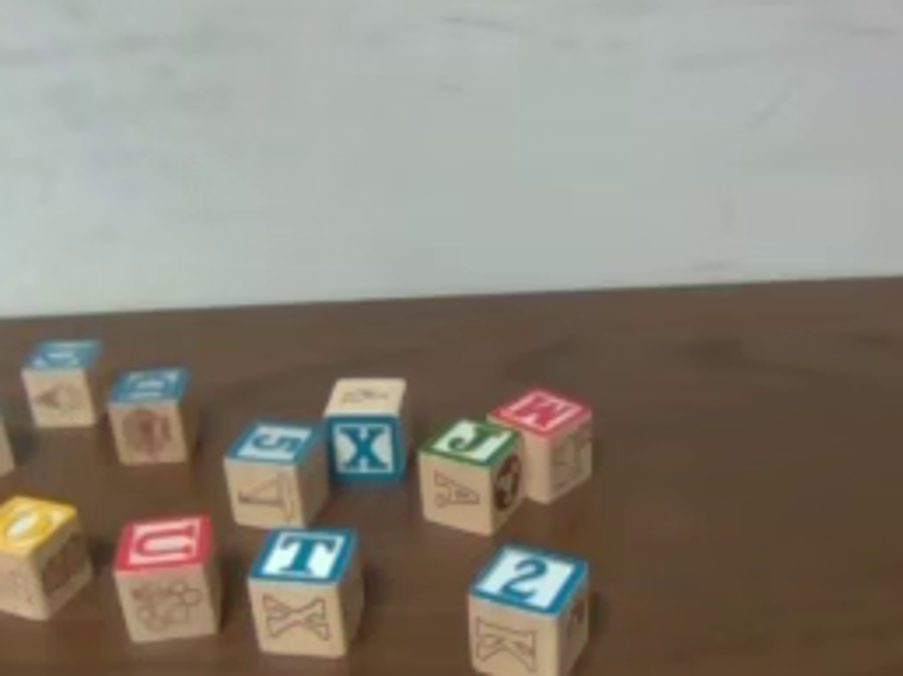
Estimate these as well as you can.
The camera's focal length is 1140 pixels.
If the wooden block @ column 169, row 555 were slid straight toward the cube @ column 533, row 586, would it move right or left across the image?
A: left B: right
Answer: B: right
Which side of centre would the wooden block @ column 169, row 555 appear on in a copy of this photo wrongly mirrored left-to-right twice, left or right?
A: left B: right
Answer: A: left
